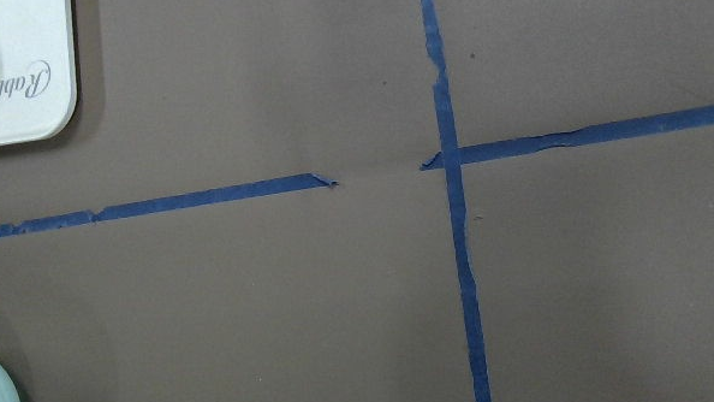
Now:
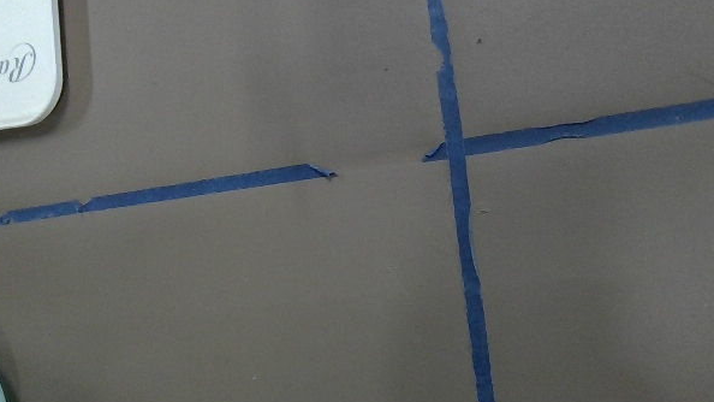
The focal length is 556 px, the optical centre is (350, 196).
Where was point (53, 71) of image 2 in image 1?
[67, 87]
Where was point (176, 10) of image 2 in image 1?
[184, 28]
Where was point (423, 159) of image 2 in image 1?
[421, 168]
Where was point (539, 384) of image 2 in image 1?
[533, 383]
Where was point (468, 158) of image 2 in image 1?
[463, 166]
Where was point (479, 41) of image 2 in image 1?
[472, 55]
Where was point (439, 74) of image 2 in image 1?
[435, 86]
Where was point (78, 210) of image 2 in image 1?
[91, 219]
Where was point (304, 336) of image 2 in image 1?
[308, 339]
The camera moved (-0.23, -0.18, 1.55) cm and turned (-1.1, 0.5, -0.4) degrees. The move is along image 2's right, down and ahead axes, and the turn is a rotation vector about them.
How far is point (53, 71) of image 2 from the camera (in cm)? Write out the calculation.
Match in image 1: (67, 87)
Lens distortion: small
With the camera's turn undone = (67, 87) rotated by (1.1, -0.5, 0.4) degrees = (61, 73)
Disparity in x = 61 − 53 = 8 px, too small to triangulate
Depth by eye ≈ 39.9 cm
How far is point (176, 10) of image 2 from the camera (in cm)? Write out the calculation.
Match in image 1: (184, 28)
Lens distortion: small
With the camera's turn undone = (184, 28) rotated by (1.1, -0.5, 0.4) degrees = (179, 15)
Disparity in y = 15 − 10 = 5 px, too small to triangulate
Depth by eye ≈ 37.2 cm
